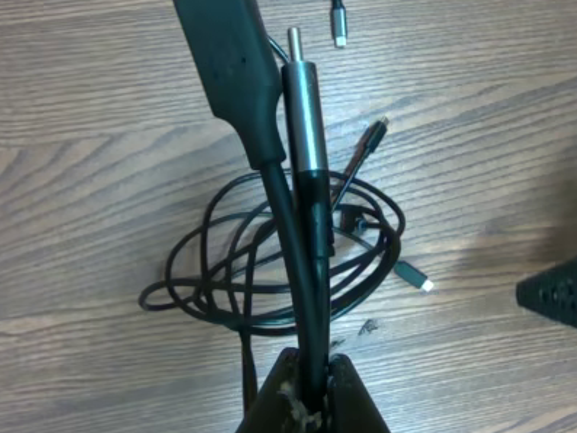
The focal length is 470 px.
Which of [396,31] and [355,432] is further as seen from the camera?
[396,31]

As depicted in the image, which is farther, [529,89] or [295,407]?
[529,89]

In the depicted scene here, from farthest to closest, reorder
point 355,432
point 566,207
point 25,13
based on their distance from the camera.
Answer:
1. point 566,207
2. point 25,13
3. point 355,432

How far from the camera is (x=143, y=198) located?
36.4 centimetres

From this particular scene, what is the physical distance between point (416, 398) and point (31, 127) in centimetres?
36.4

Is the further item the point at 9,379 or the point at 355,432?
the point at 9,379

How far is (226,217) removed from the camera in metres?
0.37

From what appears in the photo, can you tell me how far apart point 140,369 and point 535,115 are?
14.84 inches

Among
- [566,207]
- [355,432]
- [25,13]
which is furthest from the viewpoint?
[566,207]

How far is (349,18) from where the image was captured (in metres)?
0.37

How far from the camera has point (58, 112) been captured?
0.36 metres

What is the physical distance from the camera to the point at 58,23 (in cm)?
35.7

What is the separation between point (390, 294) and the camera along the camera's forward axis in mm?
377

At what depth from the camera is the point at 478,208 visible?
1.243 ft

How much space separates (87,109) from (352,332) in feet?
0.86

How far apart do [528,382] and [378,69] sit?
0.29 metres

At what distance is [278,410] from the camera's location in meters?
0.07

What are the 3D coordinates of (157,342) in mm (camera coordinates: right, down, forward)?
(-98, 95, 369)

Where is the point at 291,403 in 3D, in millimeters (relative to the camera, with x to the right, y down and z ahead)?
(1, 28, 71)

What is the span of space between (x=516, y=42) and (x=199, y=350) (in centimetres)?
35.7

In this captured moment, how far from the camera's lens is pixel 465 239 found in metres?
0.38

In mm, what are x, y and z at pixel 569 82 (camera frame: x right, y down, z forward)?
(238, -114, 379)

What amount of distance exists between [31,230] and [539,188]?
0.40 meters
